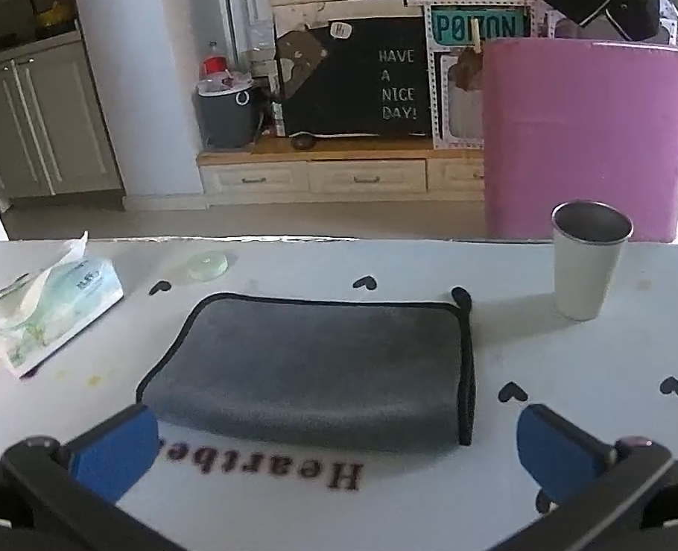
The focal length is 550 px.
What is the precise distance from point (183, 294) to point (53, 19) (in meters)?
2.113

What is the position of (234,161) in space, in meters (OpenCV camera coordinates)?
(-0.443, -0.481, 2.285)

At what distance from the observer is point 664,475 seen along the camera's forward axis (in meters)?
0.072

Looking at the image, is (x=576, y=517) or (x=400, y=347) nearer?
(x=576, y=517)

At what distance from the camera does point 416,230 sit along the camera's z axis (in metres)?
2.069

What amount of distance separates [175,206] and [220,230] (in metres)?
0.363

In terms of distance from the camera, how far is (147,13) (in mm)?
1951

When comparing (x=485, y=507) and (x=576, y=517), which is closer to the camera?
(x=576, y=517)

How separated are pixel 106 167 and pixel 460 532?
249.5 centimetres

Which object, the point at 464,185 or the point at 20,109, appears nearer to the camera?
the point at 464,185

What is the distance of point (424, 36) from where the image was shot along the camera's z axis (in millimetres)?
1884

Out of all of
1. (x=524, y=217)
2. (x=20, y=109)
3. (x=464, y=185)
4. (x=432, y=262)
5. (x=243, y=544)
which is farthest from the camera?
(x=20, y=109)

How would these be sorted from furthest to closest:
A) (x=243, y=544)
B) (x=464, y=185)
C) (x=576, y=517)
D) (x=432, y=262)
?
1. (x=464, y=185)
2. (x=432, y=262)
3. (x=243, y=544)
4. (x=576, y=517)

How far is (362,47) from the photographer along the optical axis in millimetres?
1986

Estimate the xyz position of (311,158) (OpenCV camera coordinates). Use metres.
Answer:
(-0.110, -0.472, 2.207)

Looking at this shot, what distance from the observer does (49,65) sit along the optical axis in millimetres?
2159

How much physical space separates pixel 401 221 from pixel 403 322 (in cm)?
161.5

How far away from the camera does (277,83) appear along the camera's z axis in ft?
7.094

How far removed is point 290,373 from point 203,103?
6.476 feet

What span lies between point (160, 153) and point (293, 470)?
2.160 metres

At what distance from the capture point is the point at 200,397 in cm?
47.4

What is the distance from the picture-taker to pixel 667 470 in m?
0.073

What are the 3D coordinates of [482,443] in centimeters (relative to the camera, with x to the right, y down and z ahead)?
(11.8, 13.8, 43.1)
